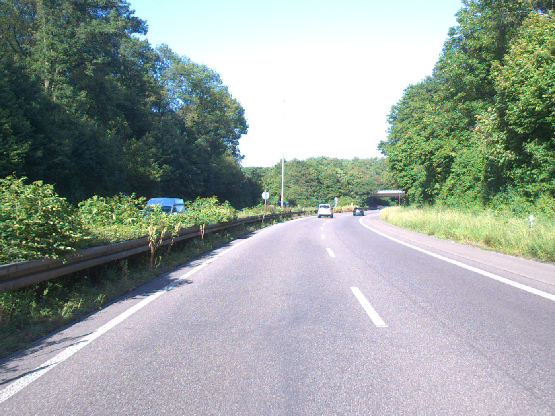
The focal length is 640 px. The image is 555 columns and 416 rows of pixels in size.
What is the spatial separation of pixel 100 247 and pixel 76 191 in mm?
47907

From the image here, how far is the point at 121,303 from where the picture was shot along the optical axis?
33.1 ft

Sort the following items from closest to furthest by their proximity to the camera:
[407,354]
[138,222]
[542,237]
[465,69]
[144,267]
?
[407,354] < [144,267] < [138,222] < [542,237] < [465,69]

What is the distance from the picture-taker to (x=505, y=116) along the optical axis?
110ft

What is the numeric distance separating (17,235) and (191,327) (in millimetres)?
2593

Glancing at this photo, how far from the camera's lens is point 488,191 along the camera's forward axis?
40469 millimetres

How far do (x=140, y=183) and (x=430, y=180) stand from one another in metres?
33.2

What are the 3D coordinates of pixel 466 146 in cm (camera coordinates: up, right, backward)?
(498, 1612, -5386)

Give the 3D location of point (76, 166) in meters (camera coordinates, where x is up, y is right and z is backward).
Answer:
(3.40, -16.92, -55.41)

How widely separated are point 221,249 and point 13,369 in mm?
16625

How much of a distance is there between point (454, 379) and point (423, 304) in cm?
480

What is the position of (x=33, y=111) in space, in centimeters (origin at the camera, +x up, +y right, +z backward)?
(685, -1804, -4875)

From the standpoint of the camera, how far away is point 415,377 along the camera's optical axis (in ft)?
19.3

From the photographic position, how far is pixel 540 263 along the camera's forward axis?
1929cm

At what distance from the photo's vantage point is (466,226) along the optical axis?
105 feet

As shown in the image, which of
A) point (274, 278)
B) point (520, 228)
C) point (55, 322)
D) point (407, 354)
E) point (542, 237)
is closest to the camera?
point (407, 354)

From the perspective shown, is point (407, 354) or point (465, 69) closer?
point (407, 354)

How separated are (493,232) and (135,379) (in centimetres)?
2219

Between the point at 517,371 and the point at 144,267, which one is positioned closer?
the point at 517,371

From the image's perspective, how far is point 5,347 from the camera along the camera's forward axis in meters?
6.76

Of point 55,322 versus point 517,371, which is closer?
point 517,371

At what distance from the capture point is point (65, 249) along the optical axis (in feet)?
29.8

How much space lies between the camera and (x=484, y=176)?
4345 cm
